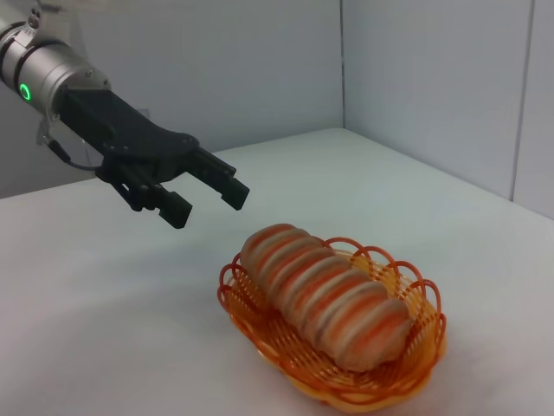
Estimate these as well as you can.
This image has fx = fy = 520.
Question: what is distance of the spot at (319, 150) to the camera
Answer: around 788 millimetres

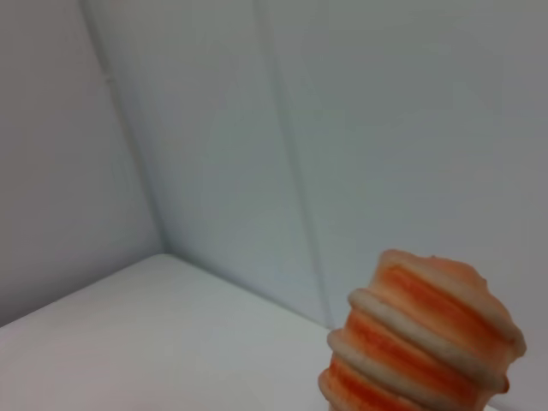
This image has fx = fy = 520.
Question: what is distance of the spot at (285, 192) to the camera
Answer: around 525 millimetres

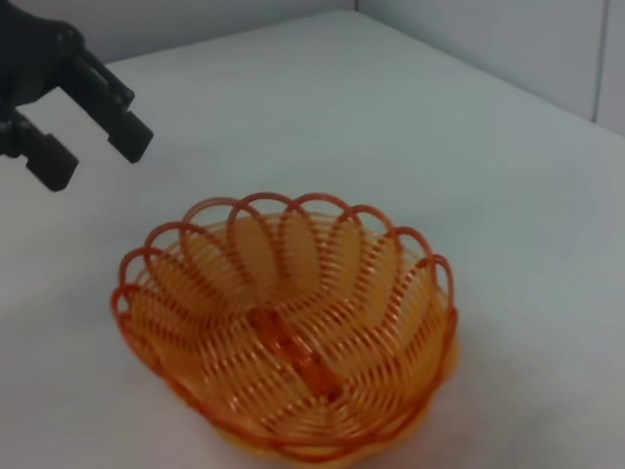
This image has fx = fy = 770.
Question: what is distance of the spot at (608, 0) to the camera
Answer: around 510 millimetres

